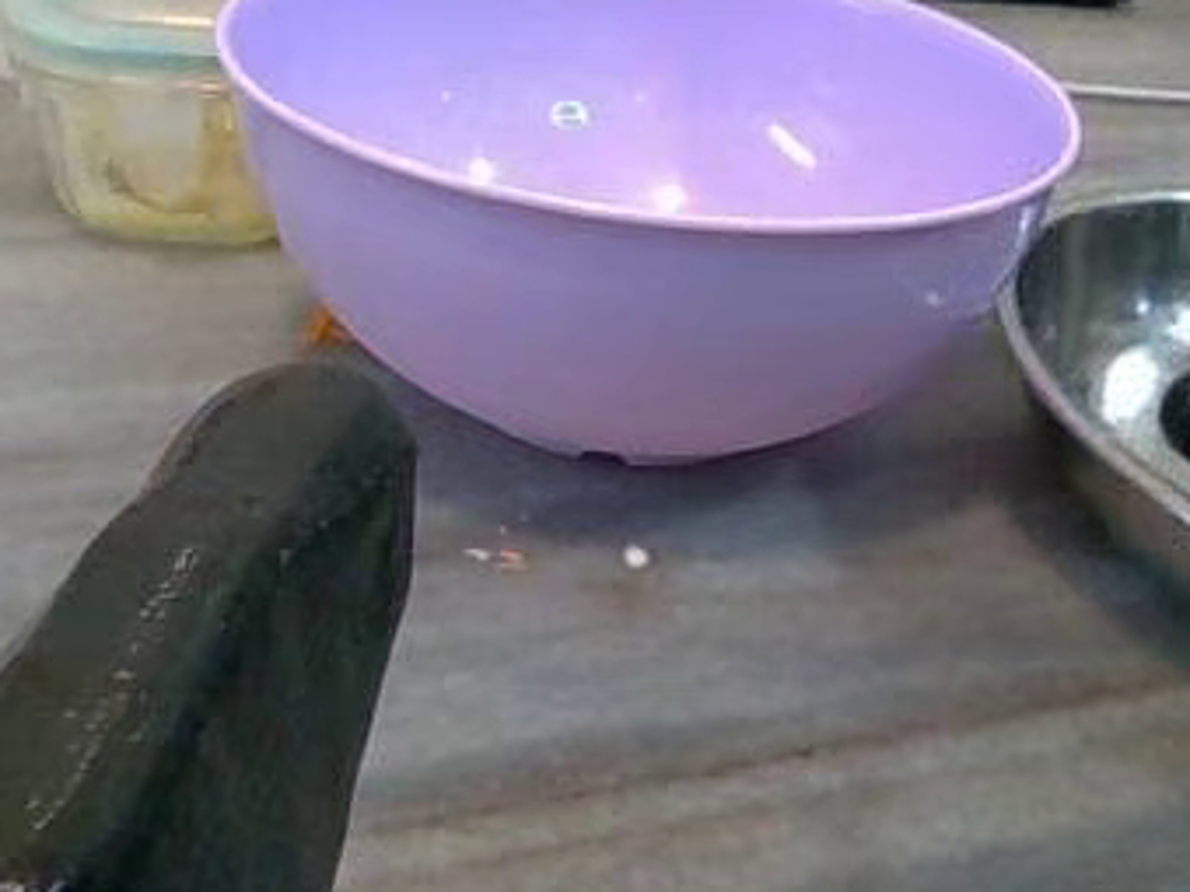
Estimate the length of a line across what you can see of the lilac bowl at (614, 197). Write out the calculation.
Physical size ~ 11.1 cm
Endpoints: (254, 150), (1021, 252)
Size in the image = sqrt((1021 - 254)**2 + (252 - 150)**2) = 774 px
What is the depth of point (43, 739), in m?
0.061
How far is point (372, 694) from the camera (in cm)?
9.5
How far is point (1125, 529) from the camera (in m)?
0.228
